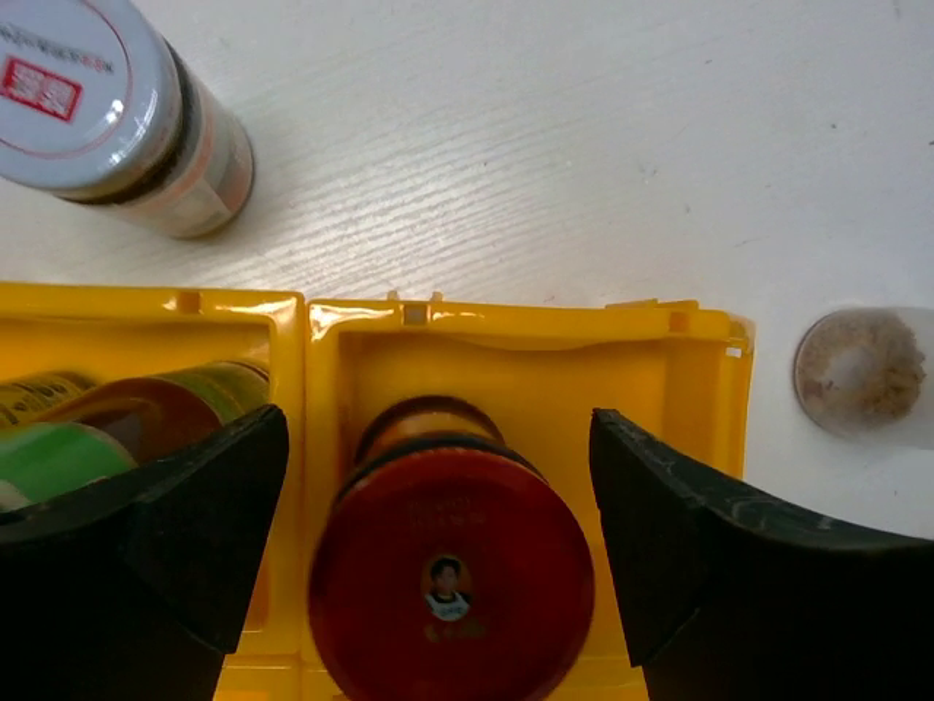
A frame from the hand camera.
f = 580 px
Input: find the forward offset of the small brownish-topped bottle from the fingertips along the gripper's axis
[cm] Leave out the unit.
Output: 8.4
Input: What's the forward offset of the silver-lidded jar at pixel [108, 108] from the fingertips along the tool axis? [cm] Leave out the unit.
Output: 7.0
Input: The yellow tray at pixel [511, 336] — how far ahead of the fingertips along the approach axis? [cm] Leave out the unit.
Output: 4.4
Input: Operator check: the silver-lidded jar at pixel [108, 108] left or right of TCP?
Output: left
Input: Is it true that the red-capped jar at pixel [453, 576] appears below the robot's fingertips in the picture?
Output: yes
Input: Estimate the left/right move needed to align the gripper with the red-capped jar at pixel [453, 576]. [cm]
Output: 0.5 to the right
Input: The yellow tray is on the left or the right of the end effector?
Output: right
